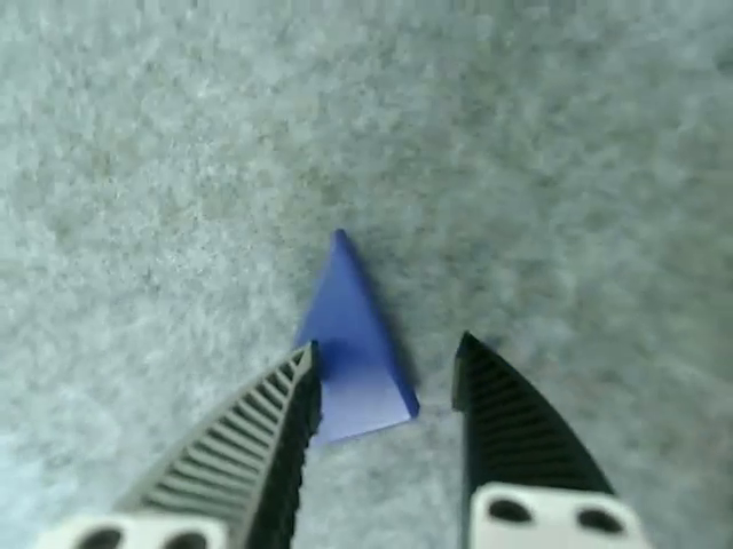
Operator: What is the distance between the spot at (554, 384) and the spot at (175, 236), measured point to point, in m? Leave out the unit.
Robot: 0.101
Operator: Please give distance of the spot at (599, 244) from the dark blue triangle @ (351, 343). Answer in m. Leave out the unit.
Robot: 0.061
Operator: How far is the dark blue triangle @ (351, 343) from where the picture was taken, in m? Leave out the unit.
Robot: 0.121
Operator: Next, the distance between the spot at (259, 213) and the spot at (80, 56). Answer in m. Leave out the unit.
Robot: 0.057
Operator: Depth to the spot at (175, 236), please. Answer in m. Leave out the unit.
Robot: 0.133
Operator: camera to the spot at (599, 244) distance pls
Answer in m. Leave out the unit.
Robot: 0.117
